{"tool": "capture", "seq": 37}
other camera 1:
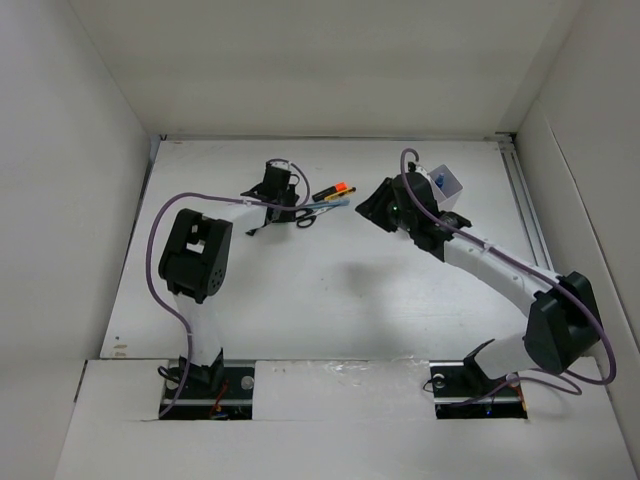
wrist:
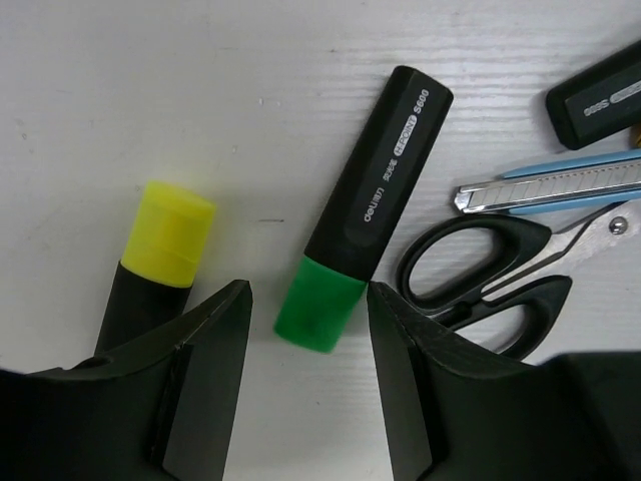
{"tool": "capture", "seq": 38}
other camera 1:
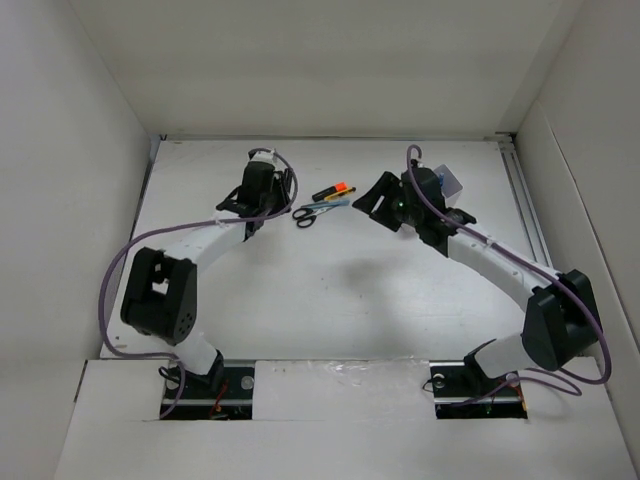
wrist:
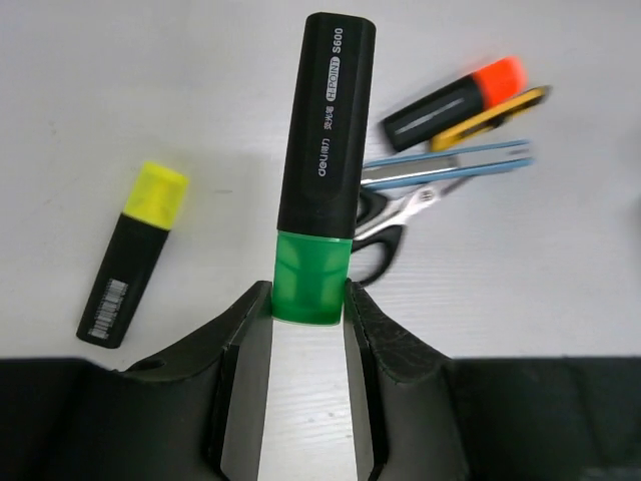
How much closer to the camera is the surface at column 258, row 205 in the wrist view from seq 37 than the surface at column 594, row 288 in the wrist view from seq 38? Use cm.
15.3 centimeters
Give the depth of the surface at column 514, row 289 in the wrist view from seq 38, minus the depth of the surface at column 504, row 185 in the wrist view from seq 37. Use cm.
14.1 centimeters
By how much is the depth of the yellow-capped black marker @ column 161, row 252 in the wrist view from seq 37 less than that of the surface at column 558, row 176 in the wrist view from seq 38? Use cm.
15.7 centimeters
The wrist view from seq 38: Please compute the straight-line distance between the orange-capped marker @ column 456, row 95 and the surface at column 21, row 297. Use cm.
28.6 centimeters
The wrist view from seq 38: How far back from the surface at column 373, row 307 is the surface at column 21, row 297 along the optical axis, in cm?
10.0 centimeters
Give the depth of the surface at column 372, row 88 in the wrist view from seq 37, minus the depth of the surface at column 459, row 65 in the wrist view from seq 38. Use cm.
-13.1 centimeters
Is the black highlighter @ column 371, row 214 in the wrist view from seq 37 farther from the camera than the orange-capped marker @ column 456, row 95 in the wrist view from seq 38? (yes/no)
No
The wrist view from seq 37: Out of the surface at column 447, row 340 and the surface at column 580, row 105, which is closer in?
The surface at column 447, row 340
